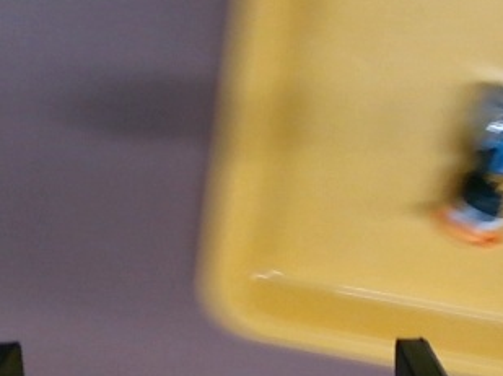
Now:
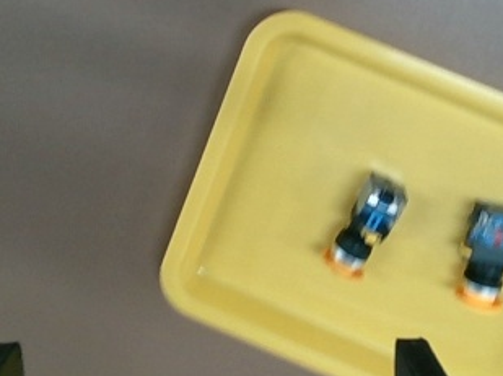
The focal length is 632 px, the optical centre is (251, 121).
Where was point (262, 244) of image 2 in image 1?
[342, 221]
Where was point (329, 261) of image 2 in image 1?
[448, 226]
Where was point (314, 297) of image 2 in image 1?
[432, 275]
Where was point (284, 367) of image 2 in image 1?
hidden
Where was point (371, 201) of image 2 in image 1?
[496, 127]
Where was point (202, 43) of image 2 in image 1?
out of view
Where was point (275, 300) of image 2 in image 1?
[377, 290]
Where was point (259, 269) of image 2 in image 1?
[345, 255]
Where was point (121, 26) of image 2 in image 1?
out of view
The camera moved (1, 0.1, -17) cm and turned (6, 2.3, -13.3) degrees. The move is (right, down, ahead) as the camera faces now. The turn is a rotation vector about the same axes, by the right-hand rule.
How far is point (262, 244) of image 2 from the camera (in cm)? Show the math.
In image 1: (342, 221)
Lens distortion: small
Corrected for the turn = (342, 221) rotated by (-6, -2.3, 13.3) degrees = (285, 305)
Disparity in y = 305 - 244 = 61 px
Pixels from centre = 305 - 121 = 184 px
Depth = (focal length * move down - pixels from centre * move ahead) / disparity = (632 * 0.1 - 184 * (-17)) / 61 = (63.2 - (-3128)) / 61 = 3191.2 / 61 = 52.3 cm
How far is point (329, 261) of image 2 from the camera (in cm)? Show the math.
In image 1: (448, 226)
Lens distortion: small
Corrected for the turn = (448, 226) rotated by (-6, -2.3, 13.3) degrees = (388, 334)
Disparity in y = 334 - 261 = 73 px
Pixels from centre = 334 - 121 = 213 px
Depth = (focal length * move down - pixels from centre * move ahead) / disparity = (632 * 0.1 - 213 * (-17)) / 73 = (63.2 - (-3621)) / 73 = 3684.2 / 73 = 50.5 cm
